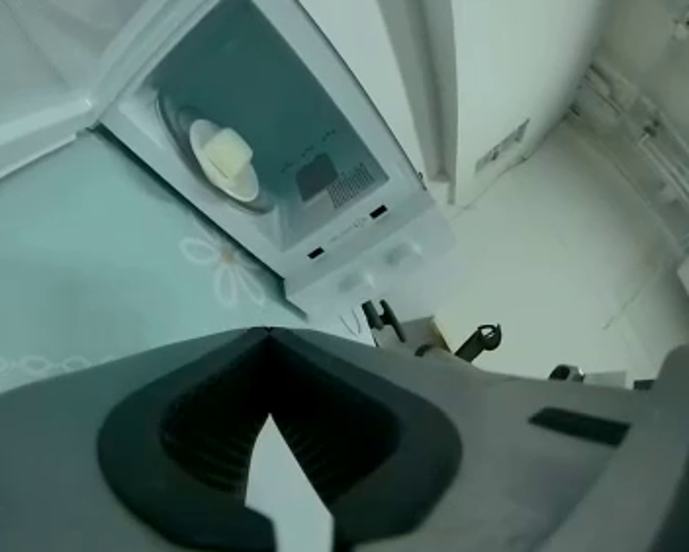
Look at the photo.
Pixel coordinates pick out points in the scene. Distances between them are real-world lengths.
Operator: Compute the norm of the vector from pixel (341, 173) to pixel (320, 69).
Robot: 19.6 cm.
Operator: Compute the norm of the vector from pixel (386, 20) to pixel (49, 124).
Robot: 102.0 cm.
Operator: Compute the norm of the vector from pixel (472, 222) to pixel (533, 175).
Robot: 82.9 cm.
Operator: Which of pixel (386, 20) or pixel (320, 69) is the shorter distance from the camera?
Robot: Pixel (320, 69).
